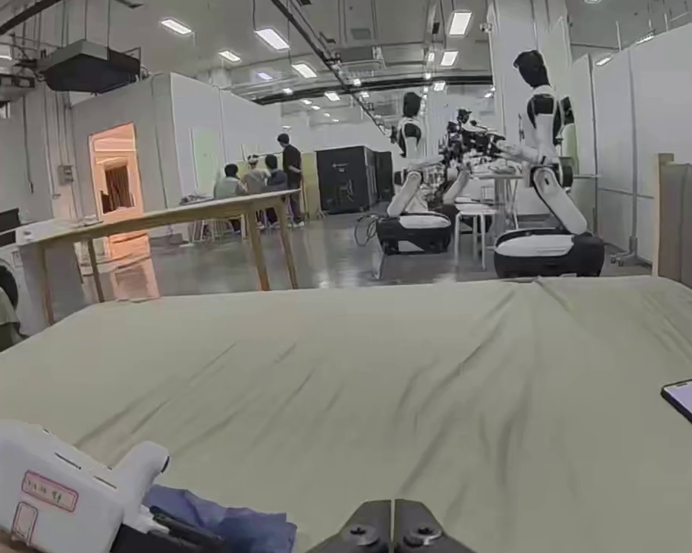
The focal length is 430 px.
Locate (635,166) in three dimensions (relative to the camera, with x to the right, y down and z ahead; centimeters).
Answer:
(225.4, -93.9, 286.2)

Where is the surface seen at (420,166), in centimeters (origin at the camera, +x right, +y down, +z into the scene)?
(66.3, -101.7, 385.5)

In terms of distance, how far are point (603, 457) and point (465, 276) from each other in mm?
2840

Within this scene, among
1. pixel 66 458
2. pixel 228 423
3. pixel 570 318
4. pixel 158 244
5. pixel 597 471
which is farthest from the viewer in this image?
pixel 158 244

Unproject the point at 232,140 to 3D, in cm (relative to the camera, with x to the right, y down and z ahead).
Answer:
(-226.1, -268.7, 821.3)

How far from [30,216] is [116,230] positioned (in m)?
6.415

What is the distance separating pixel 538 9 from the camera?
196.53 inches

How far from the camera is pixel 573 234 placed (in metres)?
2.478

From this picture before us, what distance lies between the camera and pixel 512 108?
5.437 metres

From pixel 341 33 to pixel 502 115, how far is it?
16.143 feet

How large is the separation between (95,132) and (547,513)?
8.853 meters

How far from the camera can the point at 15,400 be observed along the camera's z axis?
72.8 cm

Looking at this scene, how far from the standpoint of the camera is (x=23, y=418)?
642mm

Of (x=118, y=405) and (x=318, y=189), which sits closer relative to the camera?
(x=118, y=405)

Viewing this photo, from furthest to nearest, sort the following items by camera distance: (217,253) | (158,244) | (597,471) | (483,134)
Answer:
1. (158,244)
2. (217,253)
3. (483,134)
4. (597,471)

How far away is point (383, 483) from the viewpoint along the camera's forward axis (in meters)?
0.428

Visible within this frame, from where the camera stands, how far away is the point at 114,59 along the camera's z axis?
6.088 metres

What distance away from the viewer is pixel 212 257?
5.746m

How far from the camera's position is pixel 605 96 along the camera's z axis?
3.215m

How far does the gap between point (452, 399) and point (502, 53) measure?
6.145m

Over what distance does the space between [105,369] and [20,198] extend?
797.0 cm

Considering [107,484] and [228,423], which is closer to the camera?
[107,484]

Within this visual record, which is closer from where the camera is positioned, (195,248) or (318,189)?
(195,248)
